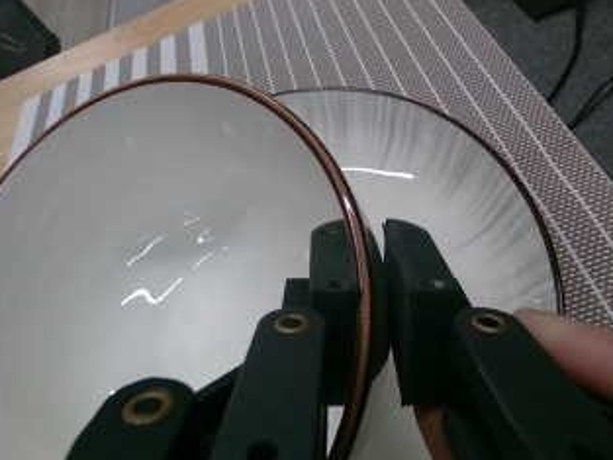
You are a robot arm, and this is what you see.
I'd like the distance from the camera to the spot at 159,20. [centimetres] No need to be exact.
33 cm
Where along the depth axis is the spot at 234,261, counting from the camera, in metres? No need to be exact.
0.18 m
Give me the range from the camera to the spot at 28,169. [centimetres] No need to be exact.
17 cm
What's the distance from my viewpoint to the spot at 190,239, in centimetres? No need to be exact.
18 cm
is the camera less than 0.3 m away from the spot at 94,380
Yes
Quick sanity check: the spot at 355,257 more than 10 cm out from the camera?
No
